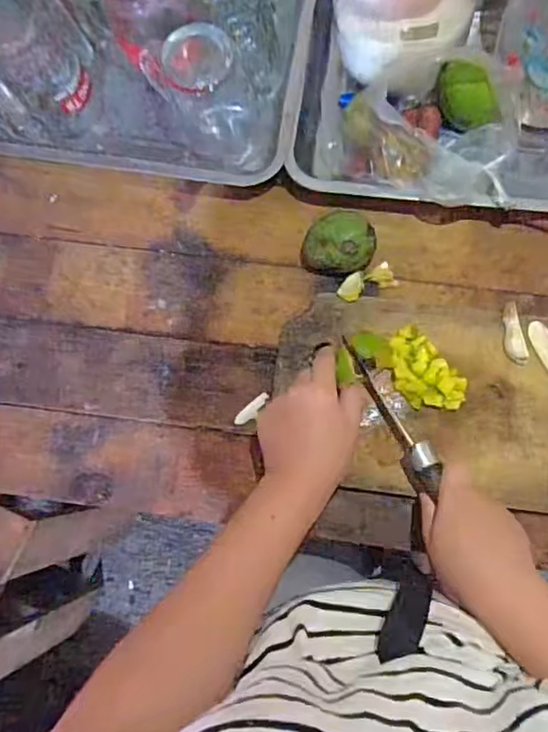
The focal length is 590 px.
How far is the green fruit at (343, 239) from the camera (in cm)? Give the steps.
Endpoints: (301, 244), (377, 244)
True span ≈ 7.2 cm
Span in pixels = 377 - 301 = 76 px
Distance from the camera = focal length · true span / span in pixels = 590 · 7.2 / 76 = 55.9 cm
